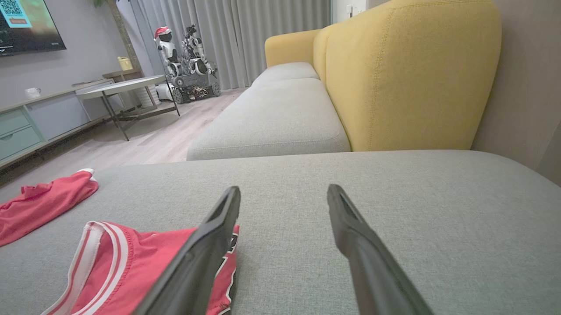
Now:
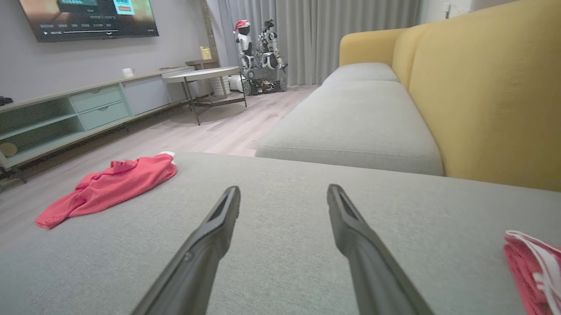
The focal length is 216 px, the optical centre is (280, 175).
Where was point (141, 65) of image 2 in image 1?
[49, 83]
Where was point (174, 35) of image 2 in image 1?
[84, 47]
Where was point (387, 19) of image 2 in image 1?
[305, 21]
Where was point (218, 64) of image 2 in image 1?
[141, 74]
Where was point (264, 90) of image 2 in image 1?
[196, 96]
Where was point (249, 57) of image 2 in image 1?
[175, 65]
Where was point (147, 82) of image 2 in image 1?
[57, 101]
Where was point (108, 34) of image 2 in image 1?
[1, 51]
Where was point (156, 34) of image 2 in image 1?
[62, 47]
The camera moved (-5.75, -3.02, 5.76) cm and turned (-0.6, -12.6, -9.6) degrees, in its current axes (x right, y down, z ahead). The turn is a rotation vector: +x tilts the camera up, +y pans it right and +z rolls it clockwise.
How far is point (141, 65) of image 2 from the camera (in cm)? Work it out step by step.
In image 1: (49, 83)
Lens distortion: too large to triangulate
Estimated depth ≈ 237.8 cm
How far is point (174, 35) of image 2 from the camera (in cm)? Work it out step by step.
In image 1: (84, 47)
Lens distortion: too large to triangulate
Estimated depth ≈ 273.0 cm
